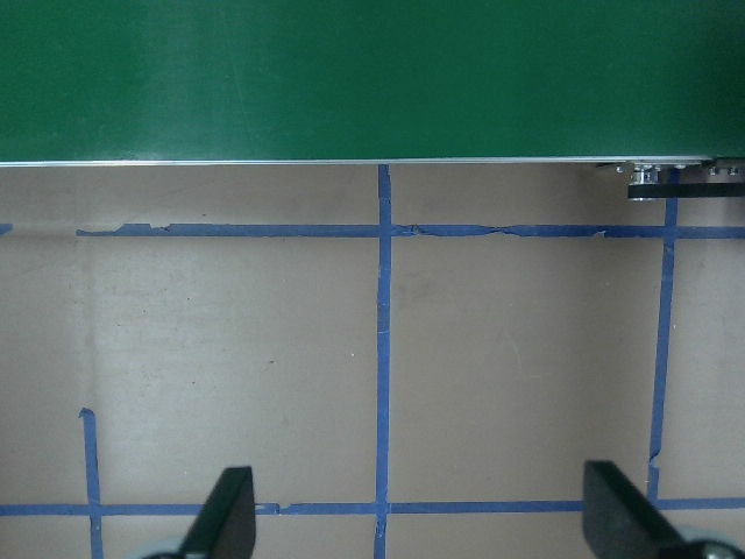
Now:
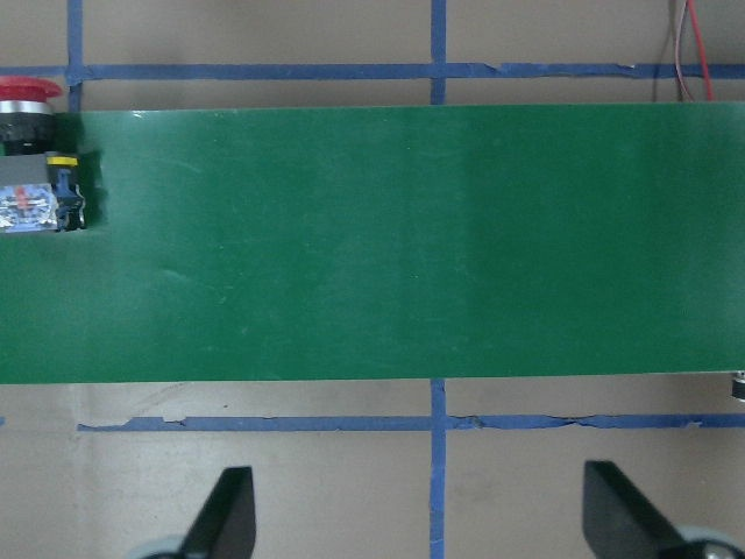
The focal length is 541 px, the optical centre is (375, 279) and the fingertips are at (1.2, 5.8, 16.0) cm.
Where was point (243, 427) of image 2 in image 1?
[219, 233]
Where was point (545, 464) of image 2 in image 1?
[474, 267]
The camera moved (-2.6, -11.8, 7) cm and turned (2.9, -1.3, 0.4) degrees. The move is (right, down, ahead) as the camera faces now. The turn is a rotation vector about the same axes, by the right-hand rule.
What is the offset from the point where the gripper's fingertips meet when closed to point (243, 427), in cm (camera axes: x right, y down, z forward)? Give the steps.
Match in image 1: (219, 233)
Lens distortion: small
Without the rotation = (219, 233) rotated by (-2.9, 1.3, -0.4) degrees = (232, 262)
Disparity in y = 262 - 427 = -165 px
Pixels from centre = 262 - 279 = -17 px
Depth = (focal length * move down - pixels from centre * move ahead) / disparity = (541 * (-11.8) - (-17) * 7) / (-165) = (-6383.8 - (-119)) / (-165) = -6264.8 / (-165) = 38.0 cm
Right of the camera = (x - centre x) * depth / focal length = (243 - 375) * 38.0 / 541 = -9.3 cm
Down from the camera = (y - centre y) * depth / focal length = (427 - 279) * 38.0 / 541 = 10.4 cm
Offset = (right, down, depth) - fingertips = (-9.3, 10.4, 38.0) - (1.2, 5.8, 16.0) = (-10.5, 4.6, 22.0) cm
Is that point where the fingertips would close? no
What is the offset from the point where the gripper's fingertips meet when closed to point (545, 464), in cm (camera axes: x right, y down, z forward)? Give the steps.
Match in image 1: (474, 267)
Lens distortion: small
Without the rotation = (474, 267) rotated by (-2.9, 1.3, -0.4) degrees = (487, 294)
Disparity in y = 294 - 464 = -170 px
Pixels from centre = 294 - 279 = 15 px
Depth = (focal length * move down - pixels from centre * move ahead) / disparity = (541 * (-11.8) - 15 * 7) / (-170) = (-6383.8 - 105) / (-170) = -6488.8 / (-170) = 38.2 cm
Right of the camera = (x - centre x) * depth / focal length = (545 - 375) * 38.2 / 541 = 12.0 cm
Down from the camera = (y - centre y) * depth / focal length = (464 - 279) * 38.2 / 541 = 13.1 cm
Offset = (right, down, depth) - fingertips = (12.0, 13.1, 38.2) - (1.2, 5.8, 16.0) = (10.8, 7.3, 22.2) cm
Is that point where the fingertips would close? no
